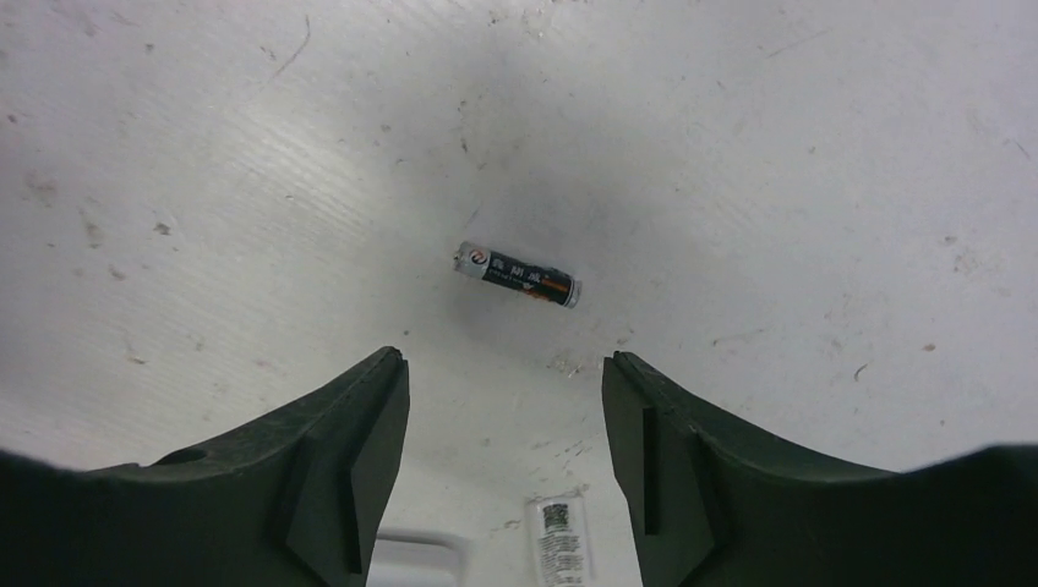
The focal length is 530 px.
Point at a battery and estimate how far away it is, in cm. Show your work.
Pixel: (542, 281)
Edges: (456, 255), (580, 293)
Apparent size = √((580 - 456)² + (293 - 255)²) = 130 px
Actual size ≈ 4.4 cm
Depth = focal length · actual size / apparent size = 530 · 4.4 / 130 = 17.9 cm
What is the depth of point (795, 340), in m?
0.202
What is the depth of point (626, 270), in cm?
18.4
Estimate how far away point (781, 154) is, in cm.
17.2
